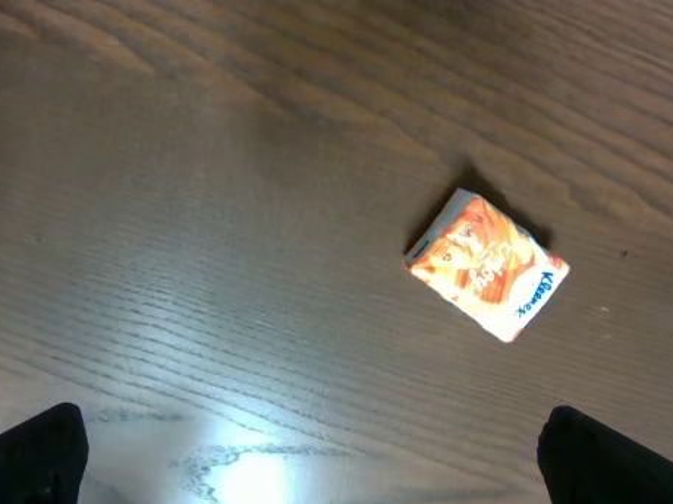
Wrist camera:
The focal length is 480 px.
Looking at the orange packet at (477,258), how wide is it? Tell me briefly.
It's about 5.2 cm across.

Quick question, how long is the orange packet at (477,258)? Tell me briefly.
7.4 cm end to end.

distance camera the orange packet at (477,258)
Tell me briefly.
That's 24.7 cm.

